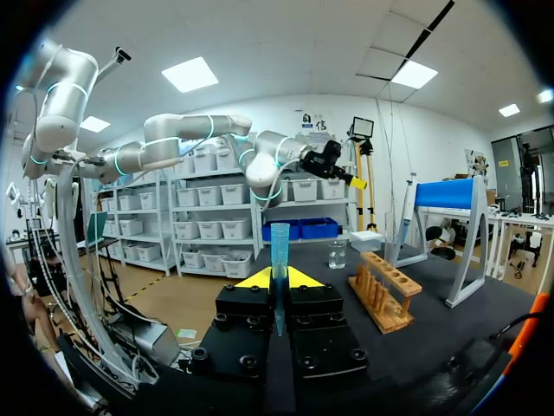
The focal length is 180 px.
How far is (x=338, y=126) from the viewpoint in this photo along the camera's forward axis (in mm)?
2507

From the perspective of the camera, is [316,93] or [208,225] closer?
[208,225]

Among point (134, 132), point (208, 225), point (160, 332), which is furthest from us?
point (134, 132)

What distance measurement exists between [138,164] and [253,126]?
2.325 m

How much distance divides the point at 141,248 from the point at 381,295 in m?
3.093

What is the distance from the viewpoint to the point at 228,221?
2072 millimetres

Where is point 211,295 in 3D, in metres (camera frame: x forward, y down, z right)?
(1.678, 1.002, -0.742)

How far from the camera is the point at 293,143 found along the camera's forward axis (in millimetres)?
529

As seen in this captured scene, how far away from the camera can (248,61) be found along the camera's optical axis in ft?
5.617

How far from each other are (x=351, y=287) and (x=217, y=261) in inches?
76.43

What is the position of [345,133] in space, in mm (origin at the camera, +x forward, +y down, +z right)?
(2501, -1049, 982)

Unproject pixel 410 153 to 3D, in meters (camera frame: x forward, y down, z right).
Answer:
(2.442, -0.823, 2.200)

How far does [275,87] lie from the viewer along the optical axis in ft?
7.685

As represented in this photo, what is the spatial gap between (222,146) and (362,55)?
2.092m

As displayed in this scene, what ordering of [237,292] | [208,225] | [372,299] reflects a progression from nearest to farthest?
[237,292], [372,299], [208,225]

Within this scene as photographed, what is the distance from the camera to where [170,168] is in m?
2.134

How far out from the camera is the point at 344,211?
8.230 ft

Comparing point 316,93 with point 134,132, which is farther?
point 134,132

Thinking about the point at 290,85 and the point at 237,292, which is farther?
the point at 290,85

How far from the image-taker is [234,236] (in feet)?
6.848

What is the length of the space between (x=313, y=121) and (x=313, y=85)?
579mm

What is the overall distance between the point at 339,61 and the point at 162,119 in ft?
7.349

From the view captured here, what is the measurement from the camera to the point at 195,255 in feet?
6.960
